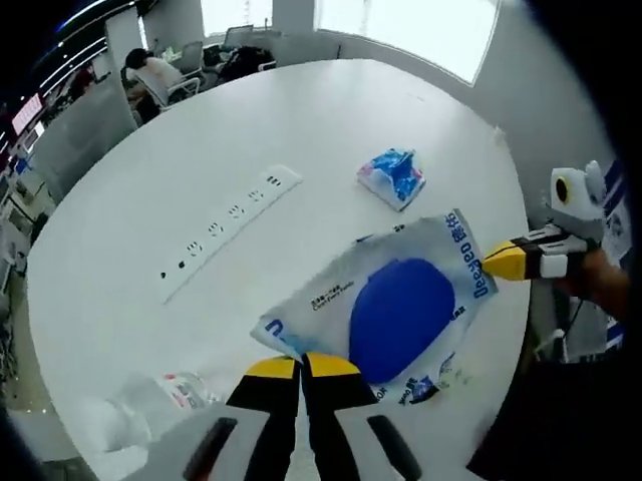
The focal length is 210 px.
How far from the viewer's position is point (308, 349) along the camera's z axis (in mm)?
113

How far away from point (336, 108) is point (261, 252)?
1.564 feet

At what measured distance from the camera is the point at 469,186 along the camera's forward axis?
0.41 meters

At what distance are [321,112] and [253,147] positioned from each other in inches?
9.07

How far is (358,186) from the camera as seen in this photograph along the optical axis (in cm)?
35.9

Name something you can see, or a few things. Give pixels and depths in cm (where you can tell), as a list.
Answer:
- tissue packet (393, 177): 32.9 cm
- wipes pack (396, 311)

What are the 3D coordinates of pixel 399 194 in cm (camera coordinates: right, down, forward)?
(15.2, -10.1, 33.3)

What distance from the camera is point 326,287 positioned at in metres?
0.13

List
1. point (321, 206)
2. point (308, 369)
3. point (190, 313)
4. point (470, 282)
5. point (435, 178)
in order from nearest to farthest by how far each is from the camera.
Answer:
point (308, 369)
point (470, 282)
point (190, 313)
point (321, 206)
point (435, 178)

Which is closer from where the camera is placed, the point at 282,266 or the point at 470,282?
the point at 470,282

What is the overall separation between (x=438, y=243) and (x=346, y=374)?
5.51 inches

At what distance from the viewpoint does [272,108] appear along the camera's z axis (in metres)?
0.48

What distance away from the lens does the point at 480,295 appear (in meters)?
0.16

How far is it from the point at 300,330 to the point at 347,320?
3.0 cm

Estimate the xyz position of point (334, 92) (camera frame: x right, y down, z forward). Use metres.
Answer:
(0.080, -0.539, 0.560)

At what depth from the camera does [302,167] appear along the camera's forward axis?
37.1cm

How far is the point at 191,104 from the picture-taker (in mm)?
515

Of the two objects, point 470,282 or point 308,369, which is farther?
point 470,282
